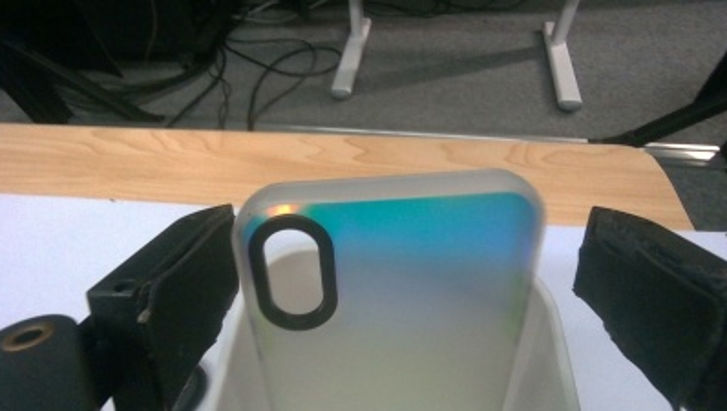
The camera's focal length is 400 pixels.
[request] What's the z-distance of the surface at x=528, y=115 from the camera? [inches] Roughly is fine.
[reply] In camera coordinates, the surface at x=528, y=115 has a depth of 51 in.
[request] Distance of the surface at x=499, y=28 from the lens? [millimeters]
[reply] The surface at x=499, y=28 has a depth from the camera of 1602 mm.
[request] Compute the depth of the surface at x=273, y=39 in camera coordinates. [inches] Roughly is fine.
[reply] Along the camera's viewing axis, the surface at x=273, y=39 is 64 in out.
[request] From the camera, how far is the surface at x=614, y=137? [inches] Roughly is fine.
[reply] From the viewpoint of this photo, the surface at x=614, y=137 is 45 in away.
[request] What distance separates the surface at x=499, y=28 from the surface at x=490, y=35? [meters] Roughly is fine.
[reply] Going straight from the surface at x=499, y=28 to the surface at x=490, y=35 covers 0.07 m.
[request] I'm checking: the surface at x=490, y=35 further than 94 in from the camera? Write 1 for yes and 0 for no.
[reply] 0
